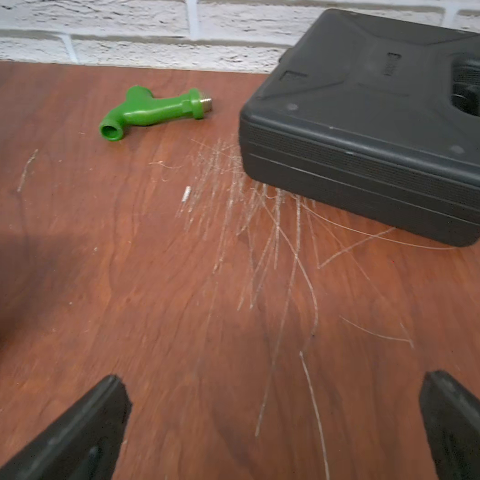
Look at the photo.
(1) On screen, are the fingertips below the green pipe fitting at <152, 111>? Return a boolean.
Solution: True
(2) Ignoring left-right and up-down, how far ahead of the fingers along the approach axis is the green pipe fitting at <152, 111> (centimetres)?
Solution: 24.2 cm
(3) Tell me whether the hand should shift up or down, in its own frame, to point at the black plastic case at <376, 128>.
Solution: Up
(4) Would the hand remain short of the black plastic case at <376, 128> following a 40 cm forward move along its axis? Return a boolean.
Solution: False
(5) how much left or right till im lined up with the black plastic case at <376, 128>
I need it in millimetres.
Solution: Right: 63 mm
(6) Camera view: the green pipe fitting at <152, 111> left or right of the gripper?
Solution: Left
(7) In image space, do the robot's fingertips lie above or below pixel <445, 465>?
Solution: Above
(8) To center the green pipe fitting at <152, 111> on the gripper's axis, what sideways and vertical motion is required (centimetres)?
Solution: Left: 12.2 cm, up: 4.1 cm
